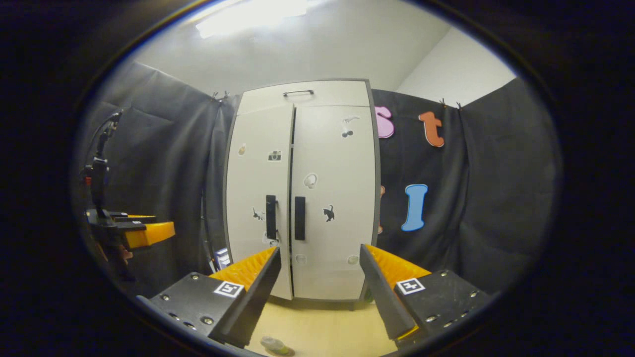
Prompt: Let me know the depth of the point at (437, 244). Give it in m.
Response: 0.80 m

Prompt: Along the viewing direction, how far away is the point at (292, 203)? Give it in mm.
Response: 488 mm

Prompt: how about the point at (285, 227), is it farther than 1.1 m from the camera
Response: No

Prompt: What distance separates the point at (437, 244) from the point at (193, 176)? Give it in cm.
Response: 160 cm

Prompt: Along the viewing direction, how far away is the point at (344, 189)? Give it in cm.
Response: 48 cm

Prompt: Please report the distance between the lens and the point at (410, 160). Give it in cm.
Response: 82 cm

